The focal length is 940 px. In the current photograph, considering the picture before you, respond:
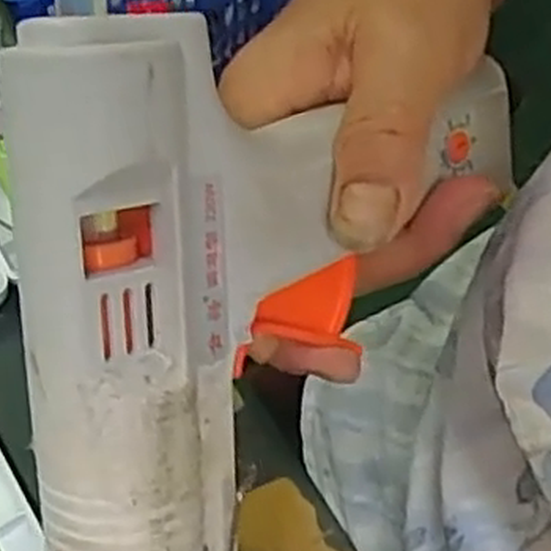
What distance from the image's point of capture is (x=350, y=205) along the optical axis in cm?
24.1

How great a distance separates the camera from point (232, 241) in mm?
227

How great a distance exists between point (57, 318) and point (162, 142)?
0.045 m

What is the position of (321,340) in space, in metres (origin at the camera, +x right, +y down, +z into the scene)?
(0.013, 0.019, 0.268)

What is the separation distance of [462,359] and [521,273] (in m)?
0.075

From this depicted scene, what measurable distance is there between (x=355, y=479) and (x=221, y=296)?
19.6 centimetres

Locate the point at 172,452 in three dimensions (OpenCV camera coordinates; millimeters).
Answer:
(-24, 41, 216)

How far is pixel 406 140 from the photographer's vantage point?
23.5cm

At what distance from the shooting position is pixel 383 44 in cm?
24.4

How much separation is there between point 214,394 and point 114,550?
0.045 metres

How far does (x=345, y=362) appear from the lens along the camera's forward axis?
272mm

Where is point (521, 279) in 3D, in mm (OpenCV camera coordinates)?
(66, 1, 265)

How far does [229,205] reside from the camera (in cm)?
22.5

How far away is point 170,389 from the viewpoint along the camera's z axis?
0.700 feet

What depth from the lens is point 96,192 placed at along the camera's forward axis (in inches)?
7.63

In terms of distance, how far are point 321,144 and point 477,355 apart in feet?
0.399

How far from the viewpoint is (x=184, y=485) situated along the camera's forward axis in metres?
0.220
